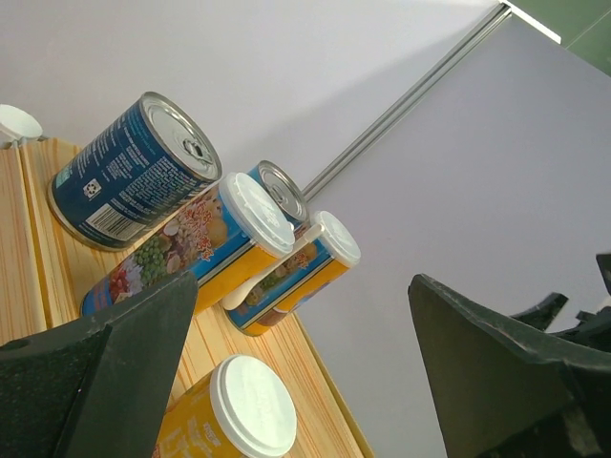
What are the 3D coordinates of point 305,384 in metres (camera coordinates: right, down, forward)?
(-0.002, 0.164, 0.401)

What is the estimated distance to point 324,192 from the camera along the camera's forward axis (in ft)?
3.424

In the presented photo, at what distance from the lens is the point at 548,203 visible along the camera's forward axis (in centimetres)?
80.3

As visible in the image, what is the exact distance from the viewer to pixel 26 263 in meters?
0.244

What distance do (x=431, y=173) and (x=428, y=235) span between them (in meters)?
0.160

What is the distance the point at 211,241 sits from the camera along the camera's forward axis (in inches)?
8.50

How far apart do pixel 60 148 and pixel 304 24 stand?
49.2 centimetres

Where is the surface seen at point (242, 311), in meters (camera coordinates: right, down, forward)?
(-0.065, 0.078, 0.371)

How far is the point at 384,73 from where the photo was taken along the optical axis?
87.4 centimetres

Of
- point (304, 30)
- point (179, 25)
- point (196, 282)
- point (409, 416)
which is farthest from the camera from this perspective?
point (409, 416)

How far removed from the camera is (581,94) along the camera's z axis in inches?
32.13

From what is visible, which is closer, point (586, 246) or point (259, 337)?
point (259, 337)

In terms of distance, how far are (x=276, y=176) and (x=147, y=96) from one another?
0.172 meters

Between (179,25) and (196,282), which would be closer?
(196,282)

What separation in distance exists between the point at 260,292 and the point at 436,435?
66.3 centimetres

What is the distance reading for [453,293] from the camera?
0.115 metres

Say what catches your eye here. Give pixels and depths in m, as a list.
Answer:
- cans (234, 409): 0.197 m

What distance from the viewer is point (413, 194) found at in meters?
0.937
